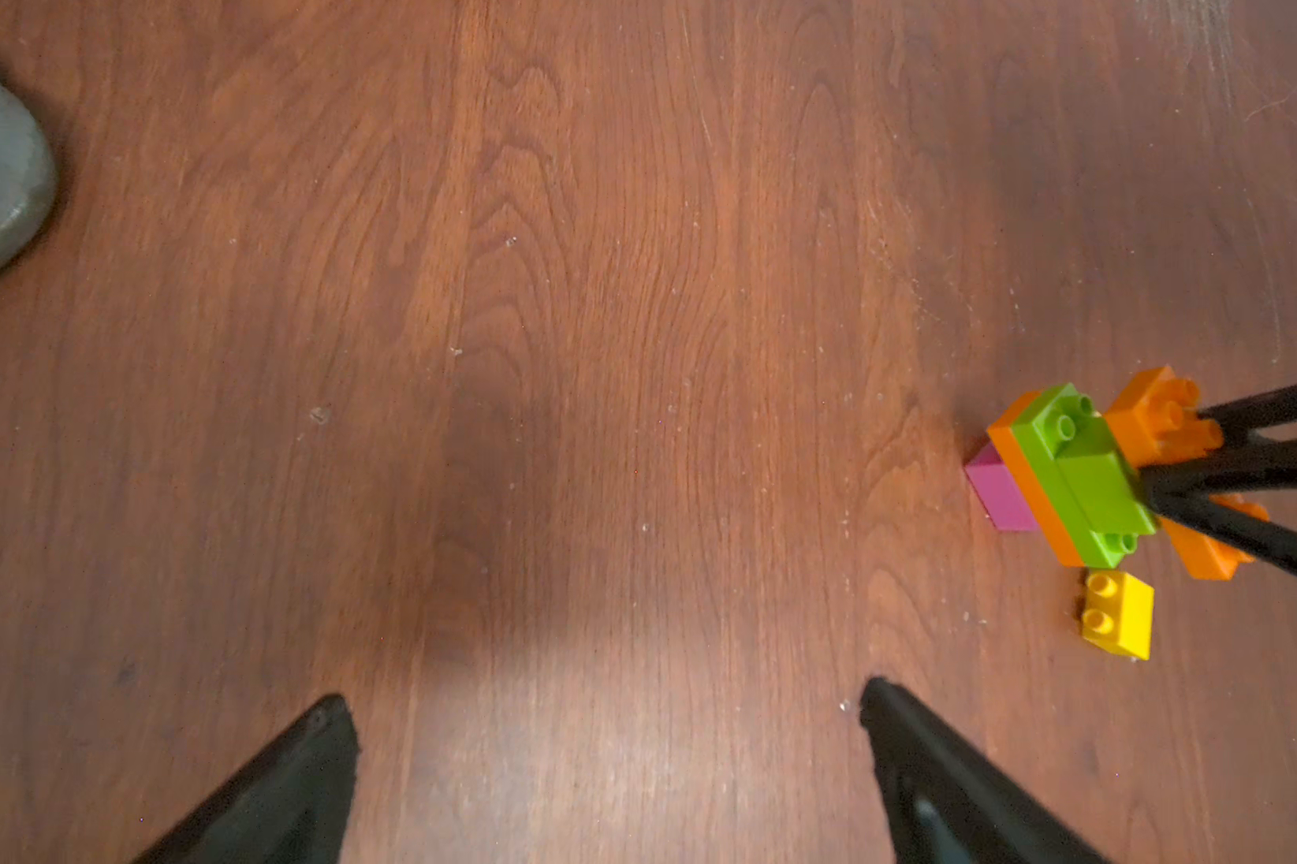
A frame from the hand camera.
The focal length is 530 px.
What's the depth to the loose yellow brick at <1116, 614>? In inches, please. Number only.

9.5

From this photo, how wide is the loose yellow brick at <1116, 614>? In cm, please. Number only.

3.3

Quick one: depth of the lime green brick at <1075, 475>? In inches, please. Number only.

8.5

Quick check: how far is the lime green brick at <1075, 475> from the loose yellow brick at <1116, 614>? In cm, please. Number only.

7.9

